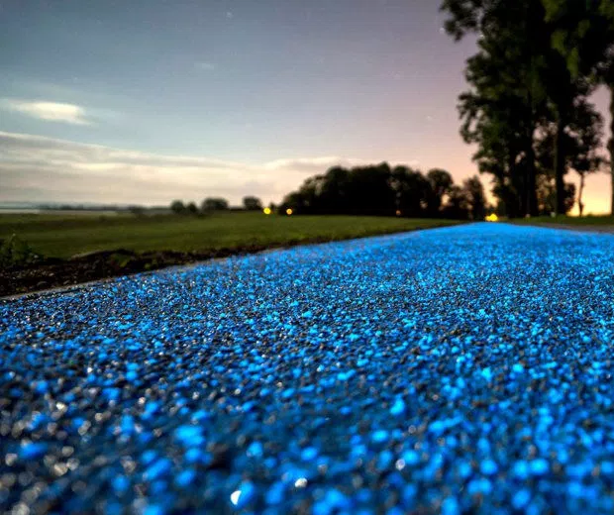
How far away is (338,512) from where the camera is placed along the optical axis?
179cm

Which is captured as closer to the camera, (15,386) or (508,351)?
(15,386)

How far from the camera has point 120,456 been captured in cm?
215

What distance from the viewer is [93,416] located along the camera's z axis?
255cm

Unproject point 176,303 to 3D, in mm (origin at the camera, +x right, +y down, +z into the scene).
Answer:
(-1821, 644, 5684)

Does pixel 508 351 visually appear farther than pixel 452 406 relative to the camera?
Yes

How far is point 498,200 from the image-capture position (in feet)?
241

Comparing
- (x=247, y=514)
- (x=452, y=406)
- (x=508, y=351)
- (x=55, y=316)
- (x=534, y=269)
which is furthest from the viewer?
(x=534, y=269)

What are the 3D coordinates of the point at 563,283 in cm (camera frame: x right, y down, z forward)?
(409, 42, 647)

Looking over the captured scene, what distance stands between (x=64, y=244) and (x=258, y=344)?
15.5 m

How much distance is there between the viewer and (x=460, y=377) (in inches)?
119

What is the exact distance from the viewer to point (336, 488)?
1.93 metres

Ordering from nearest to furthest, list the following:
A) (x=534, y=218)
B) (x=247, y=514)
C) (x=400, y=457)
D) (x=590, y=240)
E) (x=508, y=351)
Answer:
(x=247, y=514), (x=400, y=457), (x=508, y=351), (x=590, y=240), (x=534, y=218)

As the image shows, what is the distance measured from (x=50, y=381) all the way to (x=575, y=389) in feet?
12.3

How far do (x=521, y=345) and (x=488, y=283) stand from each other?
124 inches

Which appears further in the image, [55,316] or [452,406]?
[55,316]

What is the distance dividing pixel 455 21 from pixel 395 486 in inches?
1630

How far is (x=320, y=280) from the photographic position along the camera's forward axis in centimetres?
731

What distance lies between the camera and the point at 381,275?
25.2ft

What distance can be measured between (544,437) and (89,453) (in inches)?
98.4

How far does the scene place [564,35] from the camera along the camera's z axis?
1073 inches

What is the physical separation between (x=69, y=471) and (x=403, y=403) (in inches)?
75.8

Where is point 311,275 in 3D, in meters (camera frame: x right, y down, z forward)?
(0.09, 0.36, 7.91)
